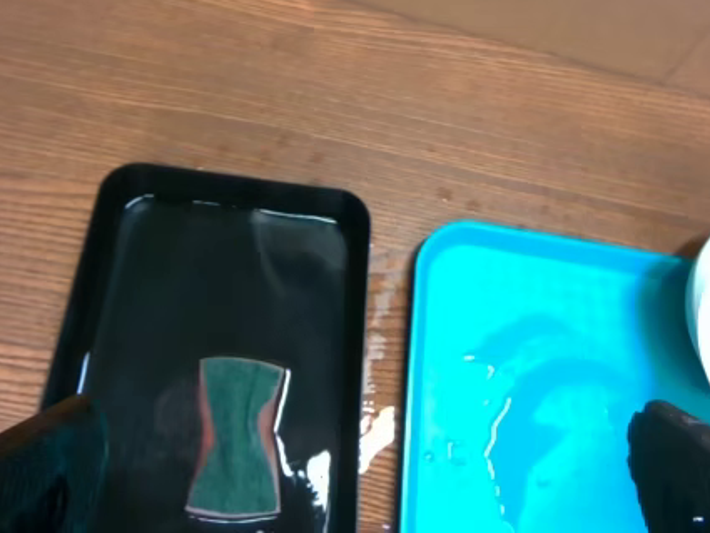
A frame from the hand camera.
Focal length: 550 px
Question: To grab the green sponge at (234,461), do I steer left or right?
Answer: Left.

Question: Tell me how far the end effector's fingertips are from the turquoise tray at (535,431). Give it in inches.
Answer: 13.4in.

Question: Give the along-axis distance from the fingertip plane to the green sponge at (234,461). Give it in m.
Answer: 0.162m.

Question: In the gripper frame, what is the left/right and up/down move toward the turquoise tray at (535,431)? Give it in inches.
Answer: 4.8in to the right, 9.1in down.

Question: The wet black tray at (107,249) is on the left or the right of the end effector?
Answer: Left.

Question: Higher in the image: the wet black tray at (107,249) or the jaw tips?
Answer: The wet black tray at (107,249).

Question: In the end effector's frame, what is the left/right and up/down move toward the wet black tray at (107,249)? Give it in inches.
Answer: 7.2in to the left, 4.1in down.

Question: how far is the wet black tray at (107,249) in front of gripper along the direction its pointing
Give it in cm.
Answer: 26.5cm.

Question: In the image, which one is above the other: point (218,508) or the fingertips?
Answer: The fingertips.

